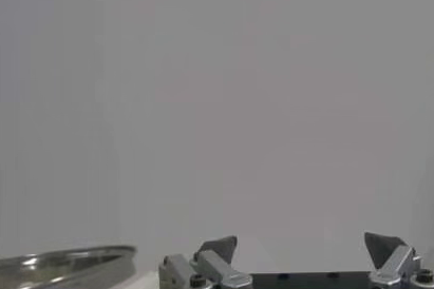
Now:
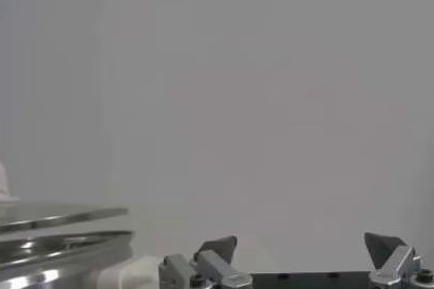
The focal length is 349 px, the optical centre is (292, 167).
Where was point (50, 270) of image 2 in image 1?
out of view
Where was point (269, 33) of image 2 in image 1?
[269, 39]
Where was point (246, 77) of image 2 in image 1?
[247, 84]
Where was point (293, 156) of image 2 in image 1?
[296, 162]
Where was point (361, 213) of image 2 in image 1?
[367, 217]
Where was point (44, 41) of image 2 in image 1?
[48, 56]
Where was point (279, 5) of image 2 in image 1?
[278, 11]
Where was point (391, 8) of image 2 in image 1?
[391, 9]
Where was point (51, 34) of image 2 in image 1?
[54, 49]
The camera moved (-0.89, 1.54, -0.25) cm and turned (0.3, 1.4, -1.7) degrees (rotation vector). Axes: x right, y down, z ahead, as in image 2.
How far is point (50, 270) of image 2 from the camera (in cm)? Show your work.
In image 1: out of view, so can't triangulate
Estimated depth ≈ 24.9 cm
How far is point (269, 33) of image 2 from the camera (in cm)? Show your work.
In image 1: (269, 39)
Lens distortion: small
Corrected for the turn = (269, 39) rotated by (-0.3, -1.4, 1.7) degrees = (264, 40)
Disparity in y = 40 - 33 = 7 px, too small to triangulate
Estimated depth ≈ 68.7 cm
